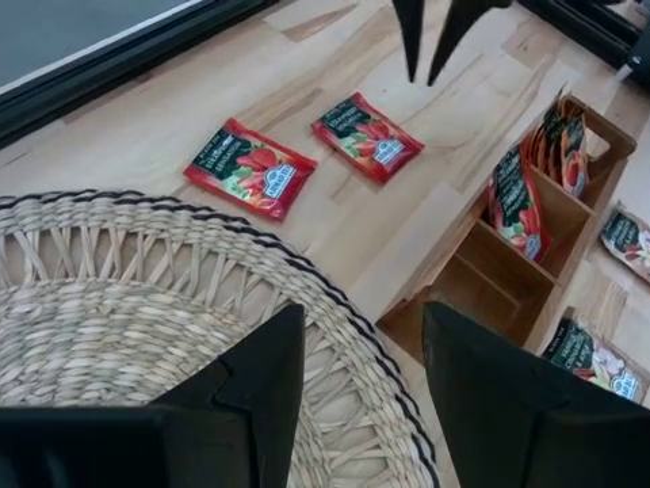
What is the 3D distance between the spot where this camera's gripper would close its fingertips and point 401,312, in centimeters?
15.0

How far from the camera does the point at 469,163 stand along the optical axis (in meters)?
0.376

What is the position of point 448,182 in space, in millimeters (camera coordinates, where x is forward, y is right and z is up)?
(359, 101, 50)

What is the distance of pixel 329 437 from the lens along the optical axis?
0.239 meters

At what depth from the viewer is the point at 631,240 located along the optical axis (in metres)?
0.373

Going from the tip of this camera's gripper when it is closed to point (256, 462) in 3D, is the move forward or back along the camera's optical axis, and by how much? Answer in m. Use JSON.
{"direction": "back", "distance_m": 0.049}

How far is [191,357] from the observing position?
240mm

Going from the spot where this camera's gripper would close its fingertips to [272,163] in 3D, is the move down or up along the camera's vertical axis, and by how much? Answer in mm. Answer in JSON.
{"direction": "up", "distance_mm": 78}

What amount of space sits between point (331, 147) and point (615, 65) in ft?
1.301

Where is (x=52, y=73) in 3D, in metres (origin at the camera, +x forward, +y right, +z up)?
(0.296, -0.185, 0.115)

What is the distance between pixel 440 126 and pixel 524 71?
15.5 cm

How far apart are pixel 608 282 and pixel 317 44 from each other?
0.322 meters

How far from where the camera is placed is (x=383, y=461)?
239 mm

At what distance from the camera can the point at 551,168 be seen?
0.325m

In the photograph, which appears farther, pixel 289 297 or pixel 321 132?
pixel 321 132

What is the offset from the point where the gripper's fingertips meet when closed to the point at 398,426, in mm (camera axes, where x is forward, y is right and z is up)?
(141, 32, -85)

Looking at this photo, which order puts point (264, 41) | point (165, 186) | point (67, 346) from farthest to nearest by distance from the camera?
point (264, 41), point (165, 186), point (67, 346)

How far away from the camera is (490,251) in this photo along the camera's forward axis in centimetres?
29.2

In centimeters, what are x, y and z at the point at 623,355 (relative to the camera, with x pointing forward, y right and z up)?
(31.6, 21.8, -8.1)

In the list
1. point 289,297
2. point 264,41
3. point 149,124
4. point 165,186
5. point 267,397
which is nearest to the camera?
point 267,397

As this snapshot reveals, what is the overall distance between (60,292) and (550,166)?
33.6 cm

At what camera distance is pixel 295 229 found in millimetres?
303

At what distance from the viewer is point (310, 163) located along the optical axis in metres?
0.330

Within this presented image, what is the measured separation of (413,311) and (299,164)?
0.467ft

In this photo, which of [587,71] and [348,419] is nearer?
[348,419]

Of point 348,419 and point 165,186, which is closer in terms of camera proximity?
point 348,419

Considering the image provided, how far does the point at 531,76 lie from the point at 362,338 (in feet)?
1.188
